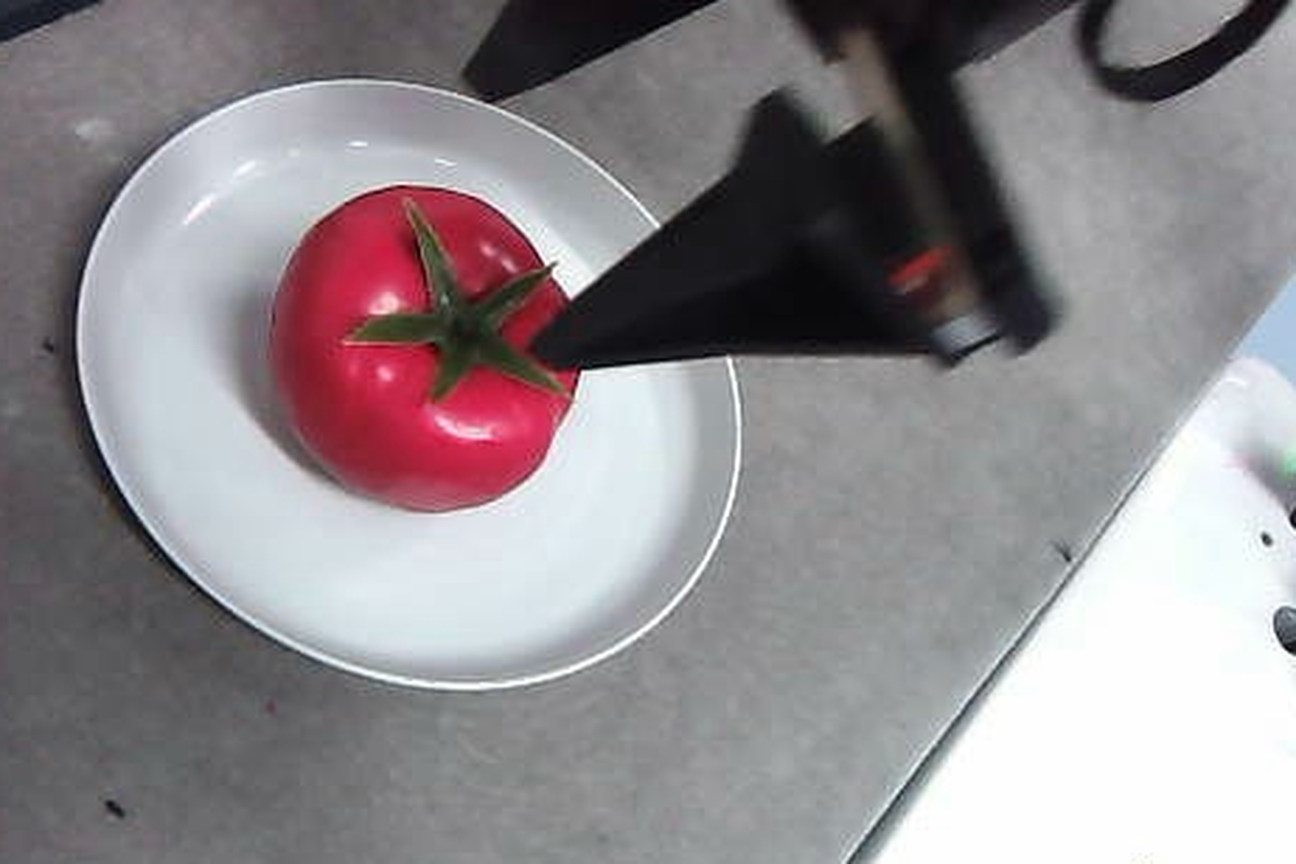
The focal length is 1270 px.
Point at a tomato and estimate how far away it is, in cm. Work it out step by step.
Location: (416, 295)
Edges: (397, 186), (443, 508)
Span in pixels = sqrt((443 - 397)^2 + (508 - 186)^2) = 325 px
True span: about 8.1 cm
Depth = focal length * true span / span in pixels = 1270 * 8.1 / 325 = 31.7 cm
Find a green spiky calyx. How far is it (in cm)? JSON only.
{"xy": [464, 326], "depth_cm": 31.6}
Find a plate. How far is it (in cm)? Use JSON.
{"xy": [520, 590], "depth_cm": 36.4}
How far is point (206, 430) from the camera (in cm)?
34.1
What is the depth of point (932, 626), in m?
0.424
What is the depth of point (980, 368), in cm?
47.1
